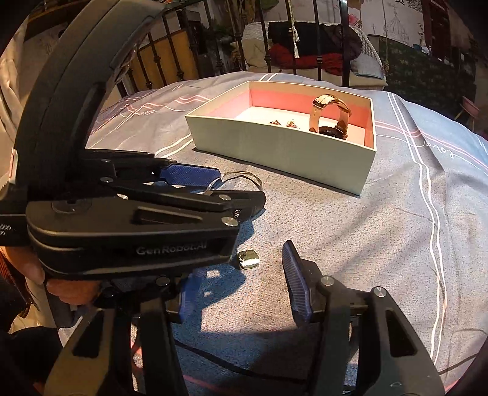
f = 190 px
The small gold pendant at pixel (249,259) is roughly 14 millimeters across.
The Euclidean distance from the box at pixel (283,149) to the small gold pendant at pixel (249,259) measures 96 millimeters.
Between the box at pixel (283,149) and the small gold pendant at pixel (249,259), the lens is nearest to the small gold pendant.
